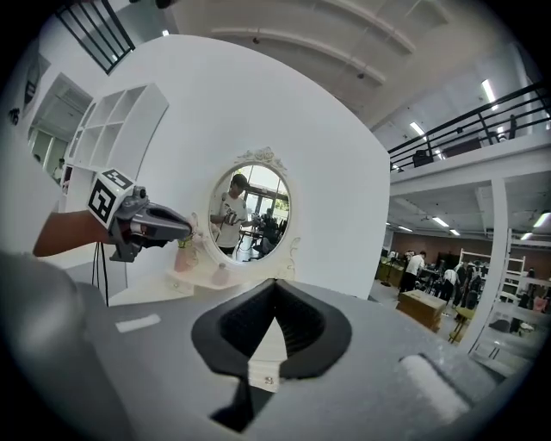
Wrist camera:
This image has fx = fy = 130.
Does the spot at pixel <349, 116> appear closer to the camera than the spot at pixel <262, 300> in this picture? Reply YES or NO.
NO
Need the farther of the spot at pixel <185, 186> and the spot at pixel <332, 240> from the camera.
The spot at pixel <332, 240>
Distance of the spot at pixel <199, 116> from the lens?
620 millimeters
